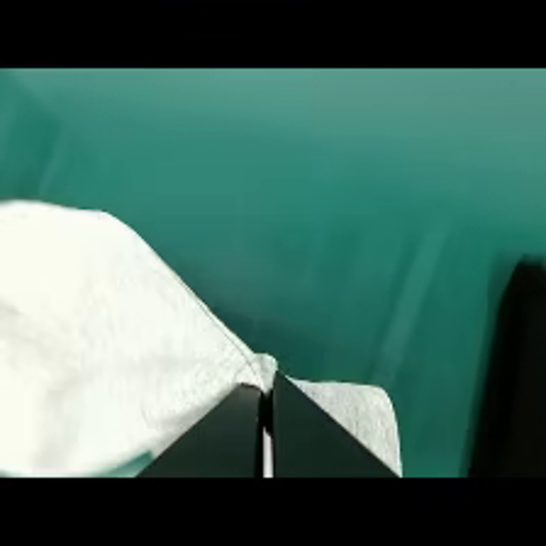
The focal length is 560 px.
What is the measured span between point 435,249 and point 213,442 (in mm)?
441

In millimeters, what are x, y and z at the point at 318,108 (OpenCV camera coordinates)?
(81, -194, 556)

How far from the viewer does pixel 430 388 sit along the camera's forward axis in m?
0.491

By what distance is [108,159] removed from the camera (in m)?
0.599

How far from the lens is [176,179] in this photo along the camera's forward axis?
1.901ft

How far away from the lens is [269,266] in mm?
545

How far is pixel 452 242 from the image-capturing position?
19.96 inches

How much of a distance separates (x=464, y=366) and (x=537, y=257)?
0.115 metres

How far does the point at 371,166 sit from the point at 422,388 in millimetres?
213

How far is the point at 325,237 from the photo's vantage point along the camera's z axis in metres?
0.536

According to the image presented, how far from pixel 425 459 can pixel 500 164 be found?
10.71 inches

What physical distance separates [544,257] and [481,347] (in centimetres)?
9.6

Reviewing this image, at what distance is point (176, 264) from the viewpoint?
56.5 cm

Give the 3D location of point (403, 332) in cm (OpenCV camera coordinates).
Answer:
(15.1, 2.7, 50.6)

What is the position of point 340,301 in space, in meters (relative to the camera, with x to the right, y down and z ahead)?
(0.097, -0.002, 0.524)

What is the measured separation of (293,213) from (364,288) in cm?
10.1

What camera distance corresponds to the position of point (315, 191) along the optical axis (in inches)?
21.42

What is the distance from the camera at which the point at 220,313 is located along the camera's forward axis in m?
0.545
